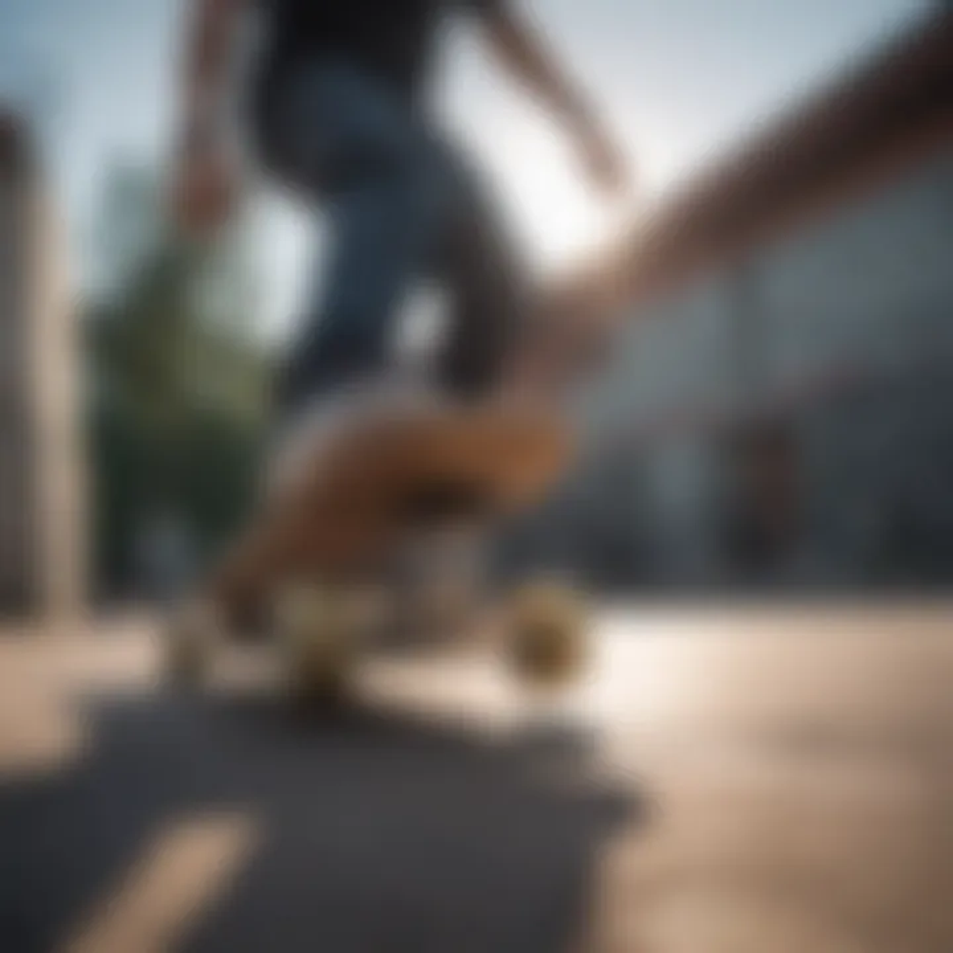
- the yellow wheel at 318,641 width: 4.7 centimetres
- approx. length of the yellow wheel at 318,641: 6.6 centimetres
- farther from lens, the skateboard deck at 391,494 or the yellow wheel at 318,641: The skateboard deck
